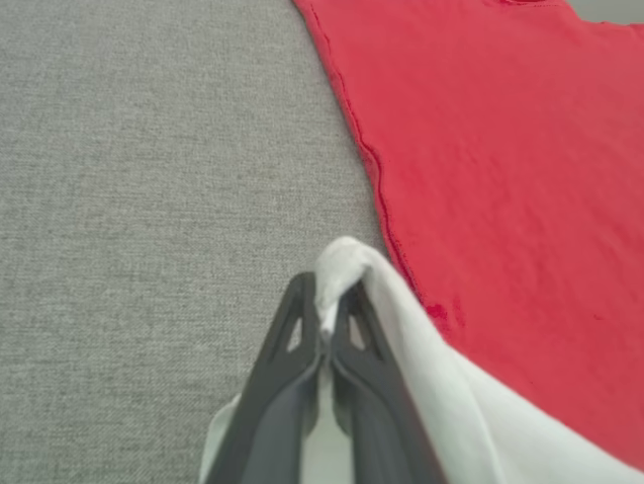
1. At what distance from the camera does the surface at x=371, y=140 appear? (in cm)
21.7
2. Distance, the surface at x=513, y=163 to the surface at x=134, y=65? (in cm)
18.0
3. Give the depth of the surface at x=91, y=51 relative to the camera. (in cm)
22.6
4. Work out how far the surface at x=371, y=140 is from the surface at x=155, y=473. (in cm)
15.4
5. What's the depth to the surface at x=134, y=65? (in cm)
22.5
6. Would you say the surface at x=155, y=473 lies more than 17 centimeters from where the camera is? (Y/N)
N
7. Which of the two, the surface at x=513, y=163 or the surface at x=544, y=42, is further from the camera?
surface at x=544, y=42
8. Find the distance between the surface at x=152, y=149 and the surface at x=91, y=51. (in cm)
7.3
